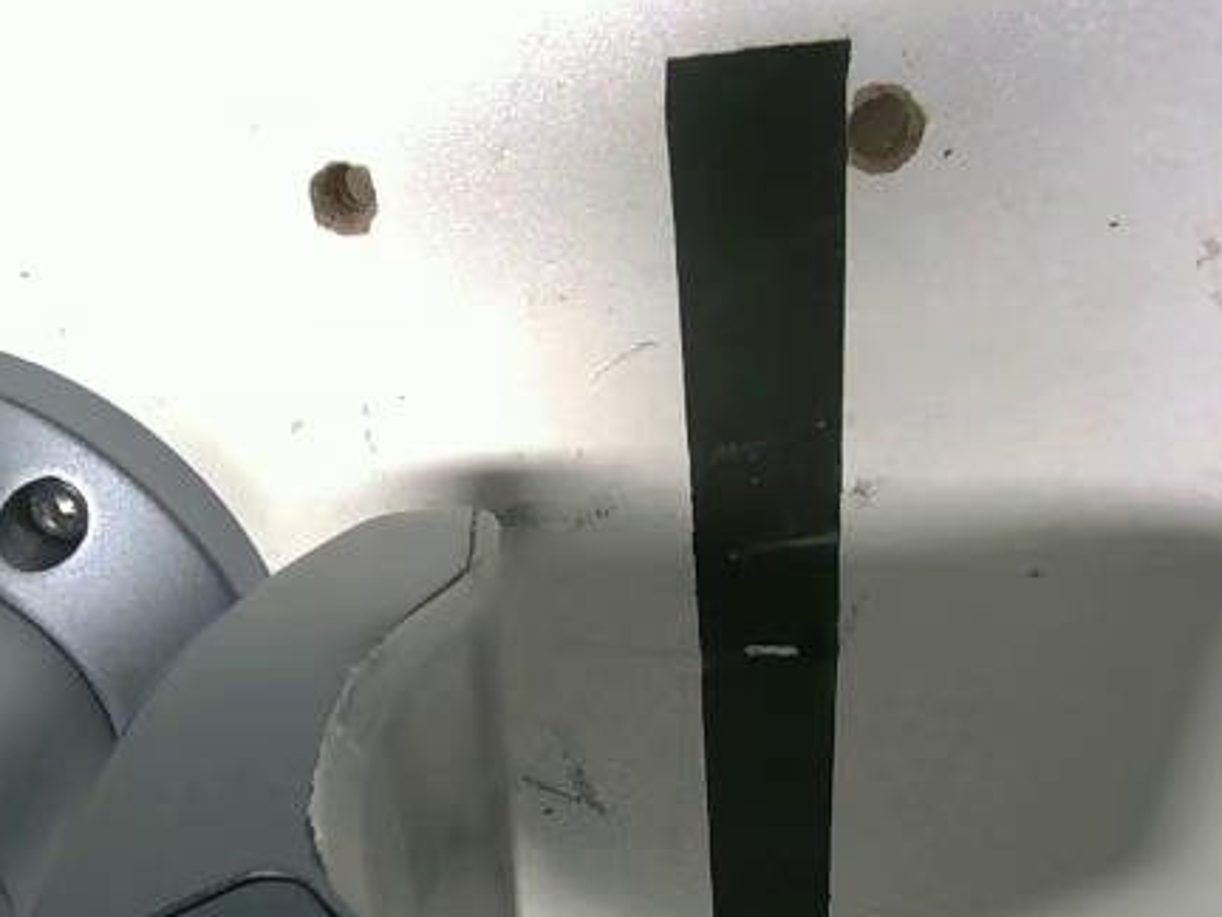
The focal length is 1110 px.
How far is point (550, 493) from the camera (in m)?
0.156
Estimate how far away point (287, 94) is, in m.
0.132
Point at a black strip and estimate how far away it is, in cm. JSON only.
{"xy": [756, 120], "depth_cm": 12.5}
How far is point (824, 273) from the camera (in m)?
0.133
